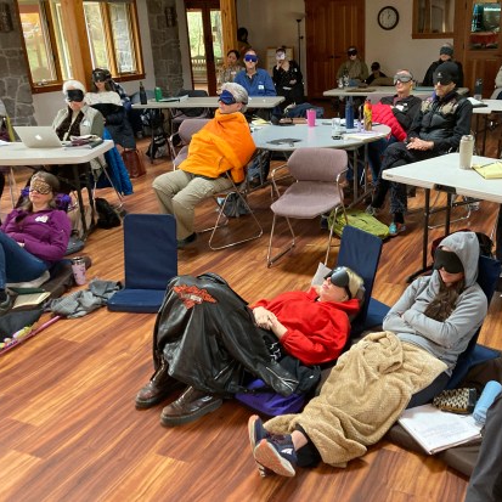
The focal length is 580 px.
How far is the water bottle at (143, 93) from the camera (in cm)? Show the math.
Edge pixels: (141, 82), (143, 104)
Real size ≈ 30.8 cm
Size in the image = √((143 - 141)² + (104 - 82)²) = 22 px
Depth = focal length · real size / size in the image = 580 · 30.8 / 22 = 812.0 cm
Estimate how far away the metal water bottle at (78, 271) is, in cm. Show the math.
Edge pixels: (77, 256), (81, 285)
Real size ≈ 21.1 cm
Size in the image = √((81 - 77)² + (285 - 256)²) = 29 px
Depth = focal length · real size / size in the image = 580 · 21.1 / 29 = 422.0 cm
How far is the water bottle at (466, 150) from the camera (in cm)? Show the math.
Edge pixels: (467, 135), (465, 169)
Real size ≈ 23.8 cm
Size in the image = √((467 - 465)² + (169 - 135)²) = 34 px
Depth = focal length · real size / size in the image = 580 · 23.8 / 34 = 406.0 cm
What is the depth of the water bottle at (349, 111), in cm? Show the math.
Edge pixels: (349, 96), (349, 129)
Real size ≈ 31.8 cm
Size in the image = 129 - 96 = 33 px
Depth = focal length · real size / size in the image = 580 · 31.8 / 33 = 558.9 cm
